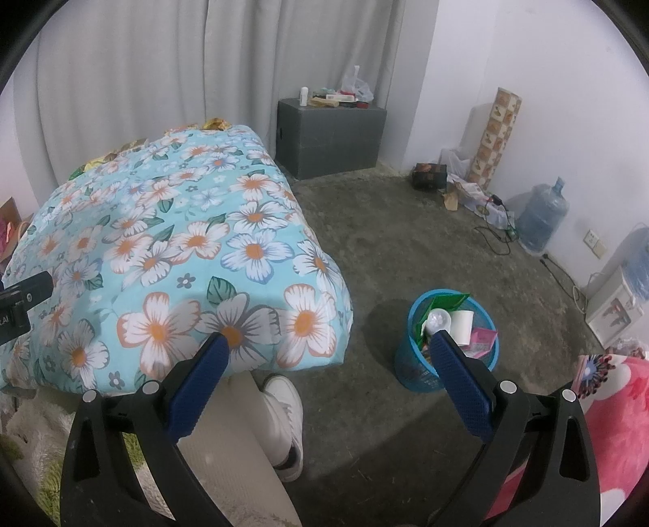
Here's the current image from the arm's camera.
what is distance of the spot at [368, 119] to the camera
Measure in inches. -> It's 46.0 in away.
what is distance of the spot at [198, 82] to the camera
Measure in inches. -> It's 31.3 in away.
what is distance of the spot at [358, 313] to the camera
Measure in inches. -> It's 28.9 in away.
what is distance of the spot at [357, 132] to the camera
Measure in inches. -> It's 47.3 in away.
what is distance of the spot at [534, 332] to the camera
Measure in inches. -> It's 29.2 in away.
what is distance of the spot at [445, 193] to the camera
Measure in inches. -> It's 50.4 in away.
